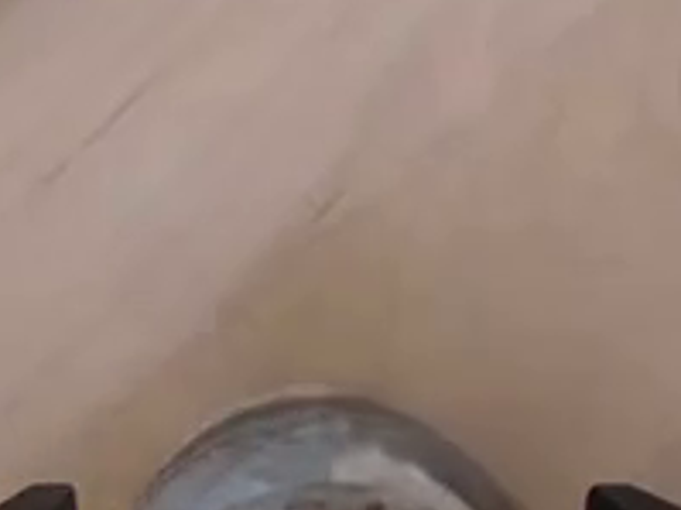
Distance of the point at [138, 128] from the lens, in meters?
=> 0.136 m
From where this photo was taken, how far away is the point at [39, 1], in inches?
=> 5.4 in
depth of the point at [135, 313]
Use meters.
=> 0.135 m
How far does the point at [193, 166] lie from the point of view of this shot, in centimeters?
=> 13.7 cm
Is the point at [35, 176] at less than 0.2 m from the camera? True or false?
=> True
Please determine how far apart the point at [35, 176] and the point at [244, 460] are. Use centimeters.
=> 6.3 cm
